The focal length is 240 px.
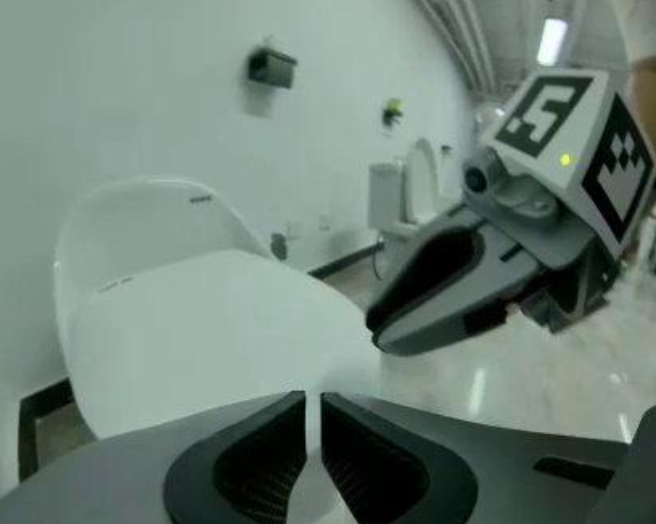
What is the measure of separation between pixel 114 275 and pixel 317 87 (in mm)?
1197

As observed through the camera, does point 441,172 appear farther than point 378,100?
Yes

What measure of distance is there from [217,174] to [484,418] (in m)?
1.181

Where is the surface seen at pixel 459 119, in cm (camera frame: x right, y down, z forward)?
(209.1, -226.2, 334.9)

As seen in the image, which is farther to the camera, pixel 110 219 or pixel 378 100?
pixel 378 100

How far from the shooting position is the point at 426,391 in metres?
0.678

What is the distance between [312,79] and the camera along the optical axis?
3.387 feet

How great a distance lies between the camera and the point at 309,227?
4.231 feet

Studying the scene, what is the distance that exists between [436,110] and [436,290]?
10.345 ft

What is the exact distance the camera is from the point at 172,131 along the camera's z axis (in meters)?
0.647

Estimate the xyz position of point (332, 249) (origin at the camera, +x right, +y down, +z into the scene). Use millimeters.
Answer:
(26, -76, 1510)

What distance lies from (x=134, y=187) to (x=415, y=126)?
2367 millimetres

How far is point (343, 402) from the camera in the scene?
0.313ft

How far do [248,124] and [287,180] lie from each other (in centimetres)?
30.7

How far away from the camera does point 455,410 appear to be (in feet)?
1.961

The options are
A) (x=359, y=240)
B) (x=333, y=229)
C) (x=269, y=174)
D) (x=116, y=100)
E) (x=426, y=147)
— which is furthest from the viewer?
(x=359, y=240)

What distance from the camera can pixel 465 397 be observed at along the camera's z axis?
0.642 m

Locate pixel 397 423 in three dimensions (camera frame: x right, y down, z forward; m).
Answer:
(0.026, 0.058, 0.077)

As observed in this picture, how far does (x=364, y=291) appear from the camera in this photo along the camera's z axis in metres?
1.357

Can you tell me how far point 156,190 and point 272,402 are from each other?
0.515 meters

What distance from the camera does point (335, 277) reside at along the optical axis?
1.527 meters

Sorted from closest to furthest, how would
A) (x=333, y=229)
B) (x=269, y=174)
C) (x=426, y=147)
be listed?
(x=269, y=174) → (x=426, y=147) → (x=333, y=229)

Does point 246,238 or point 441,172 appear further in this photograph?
point 441,172
